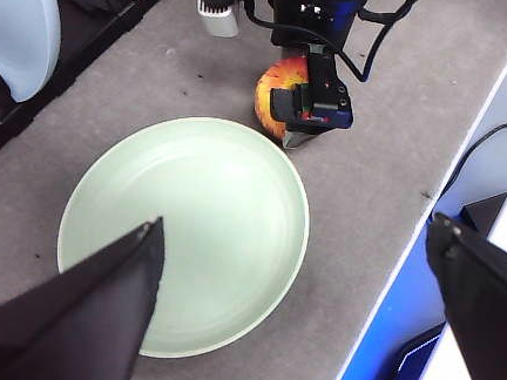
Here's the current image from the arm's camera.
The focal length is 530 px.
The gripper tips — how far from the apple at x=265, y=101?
324 millimetres

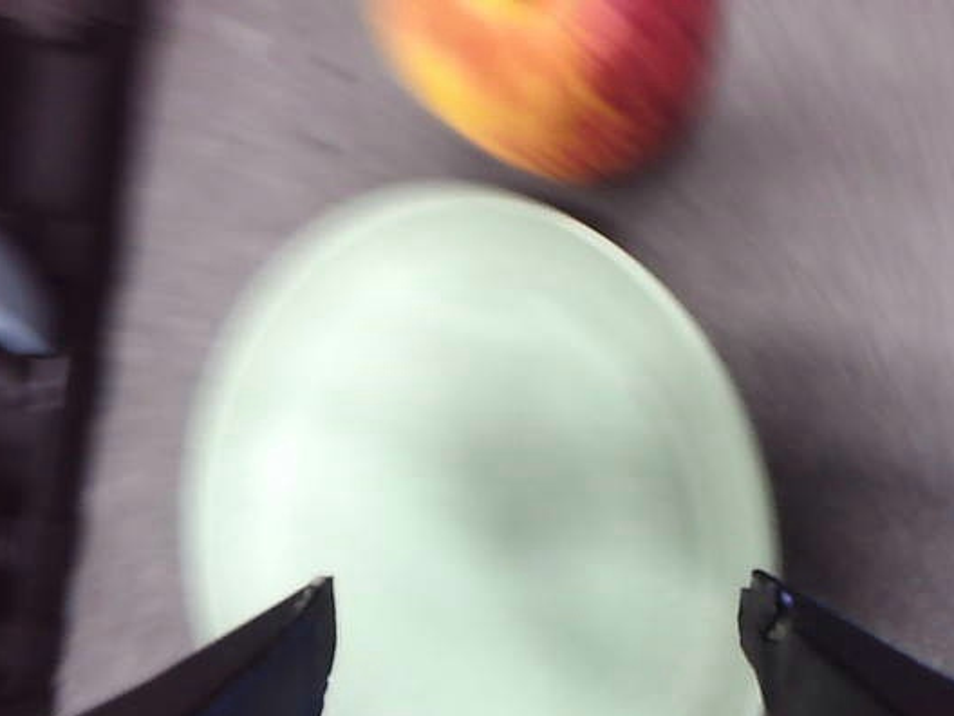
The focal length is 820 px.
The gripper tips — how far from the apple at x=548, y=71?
107 millimetres

